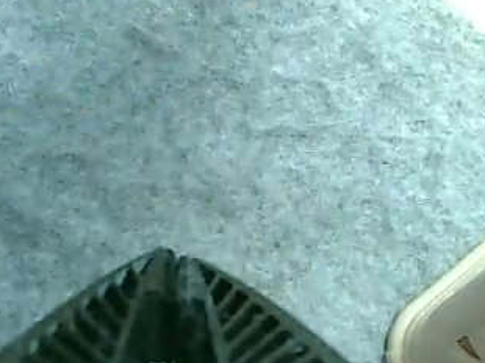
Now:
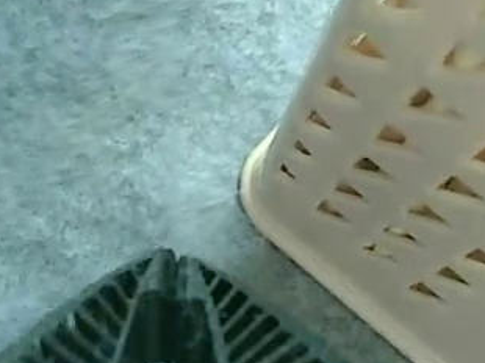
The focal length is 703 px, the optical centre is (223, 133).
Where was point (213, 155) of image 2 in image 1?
[361, 304]
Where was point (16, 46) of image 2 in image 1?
[168, 143]
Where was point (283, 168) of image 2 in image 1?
[464, 348]
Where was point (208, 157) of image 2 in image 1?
[356, 304]
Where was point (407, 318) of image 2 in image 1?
out of view
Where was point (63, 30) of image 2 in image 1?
[219, 135]
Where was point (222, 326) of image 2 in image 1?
on the gripper
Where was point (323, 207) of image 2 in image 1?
out of view
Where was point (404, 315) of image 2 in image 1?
out of view
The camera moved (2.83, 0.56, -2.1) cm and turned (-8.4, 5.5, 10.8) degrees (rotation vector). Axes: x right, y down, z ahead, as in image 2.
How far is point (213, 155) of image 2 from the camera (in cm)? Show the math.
In image 1: (361, 304)
Lens distortion: small
Corrected for the turn = (361, 304) rotated by (8.4, -5.5, -10.8) degrees = (309, 175)
Parallax in x = 309 - 213 = 96 px
Pixels from centre = 309 - 223 = 86 px
Depth = (focal length × move right - pixels from centre × move ahead) / parallax = (703 × 2.83 - 86 × (-2.1)) / 96 = (1989.49 - (-180.6)) / 96 = 2170.09 / 96 = 22.6 cm
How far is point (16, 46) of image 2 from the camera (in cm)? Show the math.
In image 1: (168, 143)
Lens distortion: small
Corrected for the turn = (168, 143) rotated by (8.4, -5.5, -10.8) degrees = (92, 56)
Parallax in x = 92 - 16 = 76 px
Pixels from centre = 92 - 223 = -131 px
Depth = (focal length × move right - pixels from centre × move ahead) / parallax = (703 × 2.83 - (-131) × (-2.1)) / 76 = (1989.49 - 275.1) / 76 = 1714.39 / 76 = 22.6 cm
